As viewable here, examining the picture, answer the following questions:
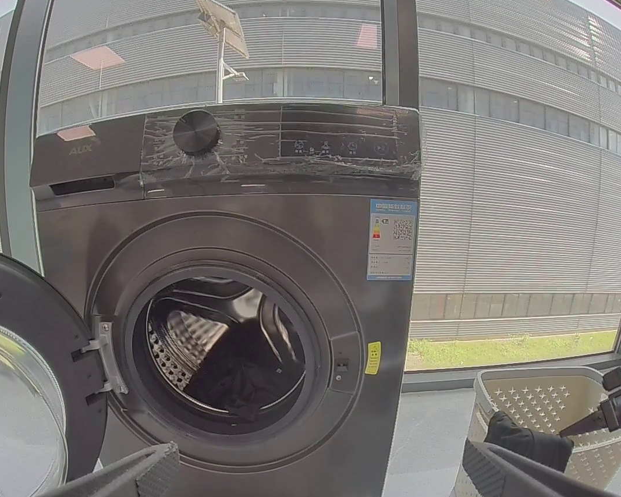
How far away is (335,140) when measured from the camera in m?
0.384

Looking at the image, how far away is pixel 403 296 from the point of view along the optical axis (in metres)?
0.417

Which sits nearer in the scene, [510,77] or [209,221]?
[209,221]

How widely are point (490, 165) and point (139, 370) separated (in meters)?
1.226

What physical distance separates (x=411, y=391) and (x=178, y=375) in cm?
94.1

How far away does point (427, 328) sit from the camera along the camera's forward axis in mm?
1108

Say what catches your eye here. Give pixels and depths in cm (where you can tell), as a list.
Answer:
- dark garment (525, 449)
- laundry basket (559, 394): 58.0 cm
- washing machine (223, 198): 39.2 cm

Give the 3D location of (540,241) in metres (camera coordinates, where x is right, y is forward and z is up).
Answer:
(0.934, 1.050, 0.058)

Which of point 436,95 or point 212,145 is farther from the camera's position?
point 436,95

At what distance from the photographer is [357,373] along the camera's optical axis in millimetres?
434

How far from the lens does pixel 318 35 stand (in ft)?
3.284

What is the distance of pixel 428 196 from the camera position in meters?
1.024

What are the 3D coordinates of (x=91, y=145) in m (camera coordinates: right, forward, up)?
(-0.315, 0.377, 0.159)

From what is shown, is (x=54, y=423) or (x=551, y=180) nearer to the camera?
(x=54, y=423)

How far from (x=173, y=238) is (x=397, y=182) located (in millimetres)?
316

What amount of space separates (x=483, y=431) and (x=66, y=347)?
2.484 ft

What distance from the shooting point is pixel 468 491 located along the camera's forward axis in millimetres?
506

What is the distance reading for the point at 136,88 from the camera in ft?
3.284
